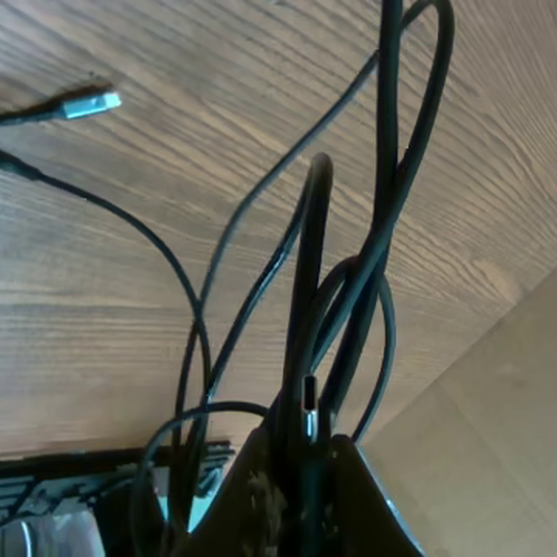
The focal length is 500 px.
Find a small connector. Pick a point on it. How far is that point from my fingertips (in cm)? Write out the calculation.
Where the fingertips would meet: at (306, 457), depth ≈ 9.5 cm
Small connector: at (84, 105), depth ≈ 26.4 cm
Ahead = object depth − fingertip depth = 26.4 − 9.5 = 16.9 cm
Right of the fingertips ≈ -11.9 cm
Down from the fingertips ≈ -12.5 cm
Straight-line distance = √(ahead² + right² + down²) = √(16.9² + (-11.9)² + (-12.5)²) = 24.2 cm
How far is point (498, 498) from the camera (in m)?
0.823
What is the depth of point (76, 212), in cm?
30.8
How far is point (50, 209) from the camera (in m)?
0.298
